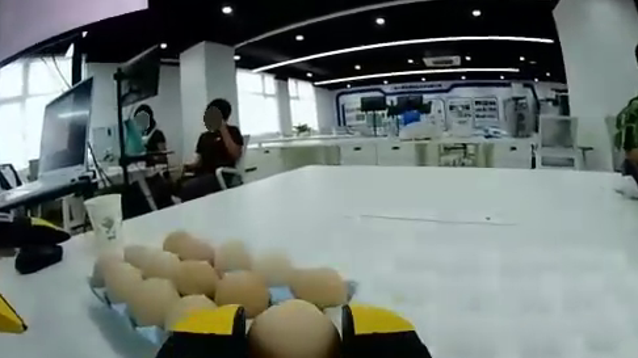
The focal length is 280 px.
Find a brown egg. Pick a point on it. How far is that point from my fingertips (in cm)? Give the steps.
Where the fingertips would meet: pixel (316, 291), depth ≈ 12.8 cm
Brown egg: pixel (319, 286), depth ≈ 18.9 cm
Ahead = object depth - fingertip depth = 18.9 - 12.8 = 6.1 cm
Right of the fingertips ≈ 0.8 cm
Down from the fingertips ≈ 2.3 cm
Total distance = √(ahead² + right² + down²) = √(6.1² + 0.8² + 2.3²) = 6.6 cm
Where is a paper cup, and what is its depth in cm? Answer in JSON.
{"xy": [103, 207], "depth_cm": 38.1}
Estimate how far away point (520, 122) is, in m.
2.318
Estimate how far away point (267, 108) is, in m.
5.656
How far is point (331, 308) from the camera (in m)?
0.181
